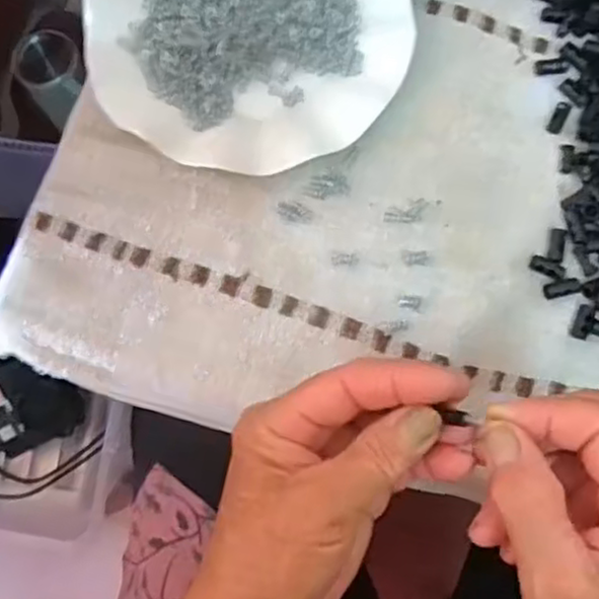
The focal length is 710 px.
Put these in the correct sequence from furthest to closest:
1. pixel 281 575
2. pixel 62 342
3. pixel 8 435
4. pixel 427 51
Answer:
pixel 8 435, pixel 427 51, pixel 62 342, pixel 281 575

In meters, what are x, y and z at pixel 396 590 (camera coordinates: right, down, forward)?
(0.084, 0.252, 0.634)

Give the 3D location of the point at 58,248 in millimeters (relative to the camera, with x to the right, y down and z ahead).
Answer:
(-134, -28, 390)

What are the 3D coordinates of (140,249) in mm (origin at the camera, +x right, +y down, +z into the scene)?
(-89, -28, 392)

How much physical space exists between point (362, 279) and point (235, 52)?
0.488 ft

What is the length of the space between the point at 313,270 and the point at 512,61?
0.576ft

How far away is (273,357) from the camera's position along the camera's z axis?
0.381 m

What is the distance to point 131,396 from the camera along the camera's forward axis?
0.383 metres

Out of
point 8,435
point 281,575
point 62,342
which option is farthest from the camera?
point 8,435

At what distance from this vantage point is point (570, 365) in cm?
38.3

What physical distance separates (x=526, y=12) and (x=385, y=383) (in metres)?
0.266

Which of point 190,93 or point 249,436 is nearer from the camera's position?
point 249,436

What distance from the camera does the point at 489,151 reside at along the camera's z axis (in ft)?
1.332

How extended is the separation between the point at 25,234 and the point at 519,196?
0.279m

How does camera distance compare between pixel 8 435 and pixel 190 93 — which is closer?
pixel 190 93

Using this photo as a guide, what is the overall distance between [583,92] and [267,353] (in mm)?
237

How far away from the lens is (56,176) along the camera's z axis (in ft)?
1.307

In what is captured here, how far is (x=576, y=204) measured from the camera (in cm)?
39.1

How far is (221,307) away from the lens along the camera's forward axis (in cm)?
38.7

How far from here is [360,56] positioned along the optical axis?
40.3 cm

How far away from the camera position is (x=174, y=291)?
0.389 metres

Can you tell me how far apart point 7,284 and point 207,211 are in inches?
4.58

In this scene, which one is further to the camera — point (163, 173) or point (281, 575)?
point (163, 173)
